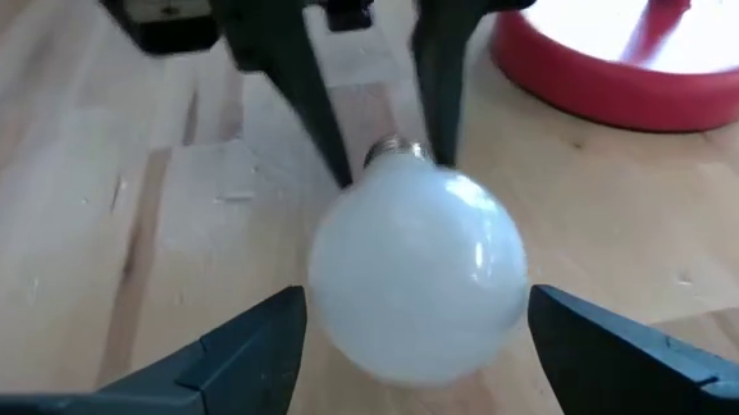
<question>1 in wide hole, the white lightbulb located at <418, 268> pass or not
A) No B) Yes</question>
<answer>A)</answer>
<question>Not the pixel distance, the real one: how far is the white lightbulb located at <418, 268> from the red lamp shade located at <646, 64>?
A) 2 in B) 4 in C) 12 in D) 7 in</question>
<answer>D)</answer>
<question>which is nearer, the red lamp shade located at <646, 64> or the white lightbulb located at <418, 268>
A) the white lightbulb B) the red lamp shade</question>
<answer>A)</answer>
